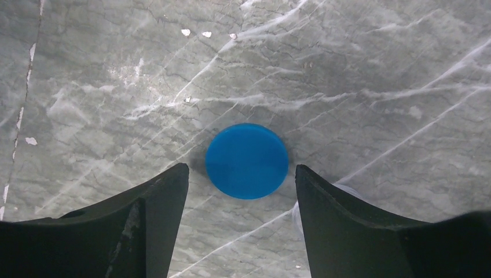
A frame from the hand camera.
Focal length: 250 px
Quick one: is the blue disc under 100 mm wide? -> Yep
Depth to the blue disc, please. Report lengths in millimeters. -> Estimated at 150 mm.
